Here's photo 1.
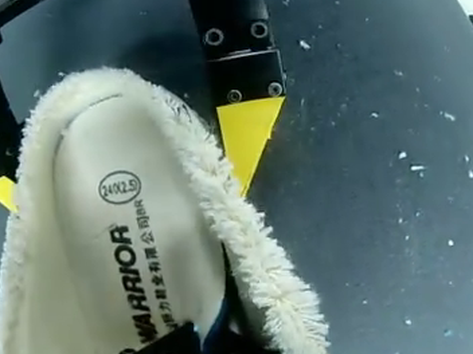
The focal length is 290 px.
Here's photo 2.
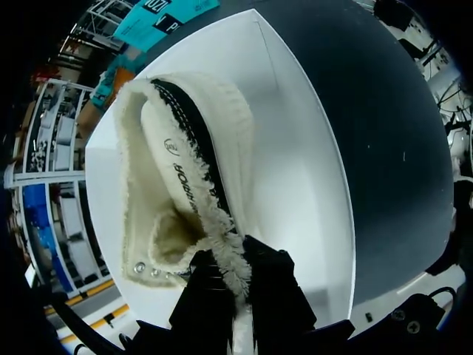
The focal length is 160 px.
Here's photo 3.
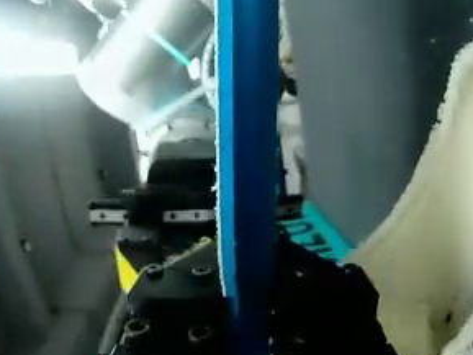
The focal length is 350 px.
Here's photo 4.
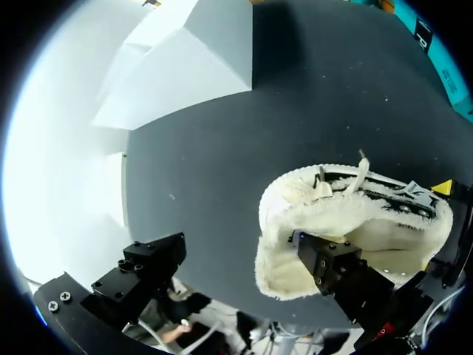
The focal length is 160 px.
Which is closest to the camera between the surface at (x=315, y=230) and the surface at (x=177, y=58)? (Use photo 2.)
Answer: the surface at (x=177, y=58)
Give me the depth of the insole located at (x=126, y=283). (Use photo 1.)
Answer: ~0.091 m
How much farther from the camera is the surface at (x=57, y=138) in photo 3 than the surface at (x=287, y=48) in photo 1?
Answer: 3.554 m
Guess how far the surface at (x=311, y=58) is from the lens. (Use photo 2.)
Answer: ~0.175 m
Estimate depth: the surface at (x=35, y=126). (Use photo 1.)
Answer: ~0.077 m
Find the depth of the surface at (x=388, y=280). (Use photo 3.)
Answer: ~0.161 m
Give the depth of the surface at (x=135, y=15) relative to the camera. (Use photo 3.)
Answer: ~0.318 m
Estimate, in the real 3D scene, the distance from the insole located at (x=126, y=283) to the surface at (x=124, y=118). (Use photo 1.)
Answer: ~0.059 m
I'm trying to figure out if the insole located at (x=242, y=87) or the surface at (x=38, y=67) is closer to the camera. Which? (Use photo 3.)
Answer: the insole located at (x=242, y=87)
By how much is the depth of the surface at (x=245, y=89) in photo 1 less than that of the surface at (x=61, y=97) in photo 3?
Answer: 3.650 m
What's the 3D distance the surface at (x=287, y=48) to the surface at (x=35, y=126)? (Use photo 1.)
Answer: ~0.108 m
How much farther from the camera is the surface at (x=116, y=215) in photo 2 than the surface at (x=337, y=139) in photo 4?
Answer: 0.041 m
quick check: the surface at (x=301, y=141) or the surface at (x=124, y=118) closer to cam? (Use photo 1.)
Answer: the surface at (x=124, y=118)
